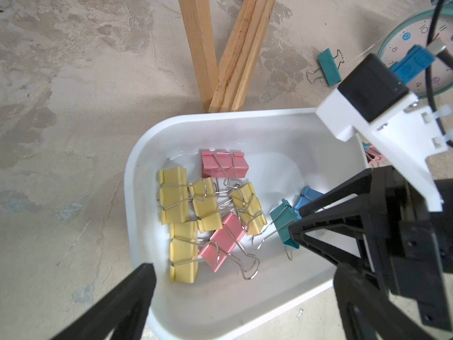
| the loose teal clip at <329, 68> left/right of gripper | right |
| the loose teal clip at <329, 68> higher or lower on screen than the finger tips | higher |
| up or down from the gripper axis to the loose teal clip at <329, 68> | up |
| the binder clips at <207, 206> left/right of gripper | left |
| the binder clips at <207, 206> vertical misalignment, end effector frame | down 0.036 m |
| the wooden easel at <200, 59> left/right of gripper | left |
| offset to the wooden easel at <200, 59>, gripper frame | left 0.037 m; up 0.090 m; forward 0.111 m |
